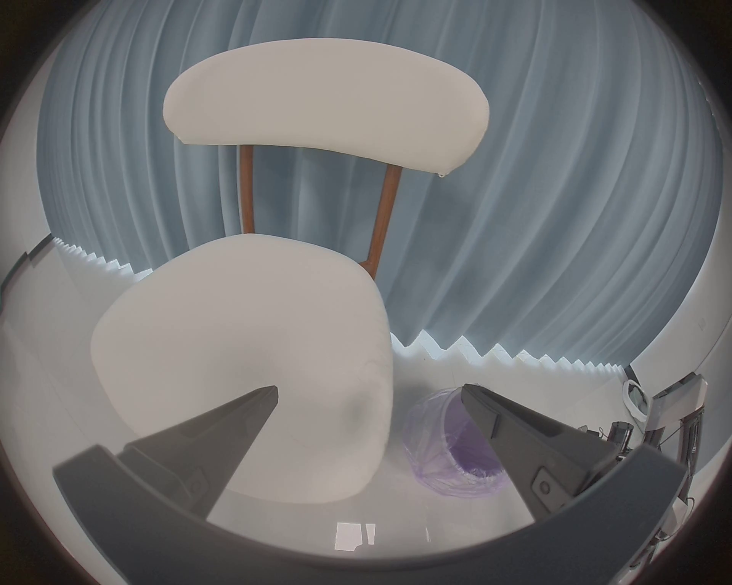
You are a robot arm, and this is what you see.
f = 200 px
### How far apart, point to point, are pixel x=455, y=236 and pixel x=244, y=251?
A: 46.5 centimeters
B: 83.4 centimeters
A

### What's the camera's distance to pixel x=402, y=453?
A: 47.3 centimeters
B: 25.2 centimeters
A

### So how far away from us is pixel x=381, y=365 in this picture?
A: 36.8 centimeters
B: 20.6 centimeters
B

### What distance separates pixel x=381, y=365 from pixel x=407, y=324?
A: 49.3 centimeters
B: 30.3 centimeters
A

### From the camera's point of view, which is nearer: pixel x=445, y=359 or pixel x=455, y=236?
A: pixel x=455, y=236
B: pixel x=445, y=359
A

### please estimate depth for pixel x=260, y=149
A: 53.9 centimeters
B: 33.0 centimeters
B

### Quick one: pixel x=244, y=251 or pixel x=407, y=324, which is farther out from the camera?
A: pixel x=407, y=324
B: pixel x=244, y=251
A

